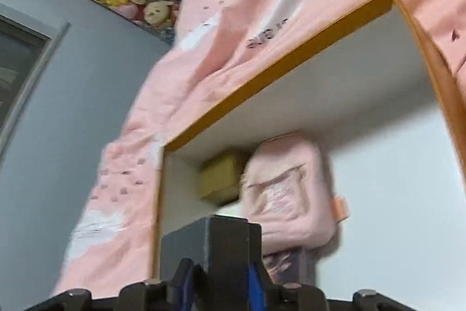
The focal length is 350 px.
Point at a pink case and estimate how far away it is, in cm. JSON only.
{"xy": [286, 196], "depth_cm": 32.1}
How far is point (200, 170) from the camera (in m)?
0.42
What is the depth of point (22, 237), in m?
1.30
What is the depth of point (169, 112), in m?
0.61
